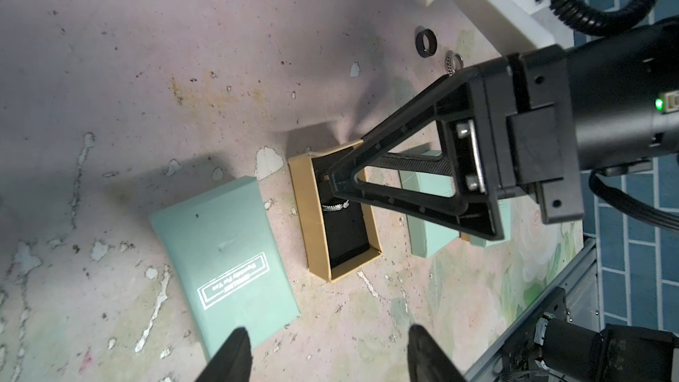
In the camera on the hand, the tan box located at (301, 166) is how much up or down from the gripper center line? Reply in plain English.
To bring the jaws onto the tan box located at (301, 166) vertically in the wrist view, the gripper should travel 0.5cm up.
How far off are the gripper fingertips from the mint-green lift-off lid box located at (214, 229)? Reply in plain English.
Measured from the fingertips, the mint-green lift-off lid box located at (214, 229) is 7.3cm away.
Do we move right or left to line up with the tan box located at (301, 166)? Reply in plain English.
For alignment with the tan box located at (301, 166), the direction of travel is left.
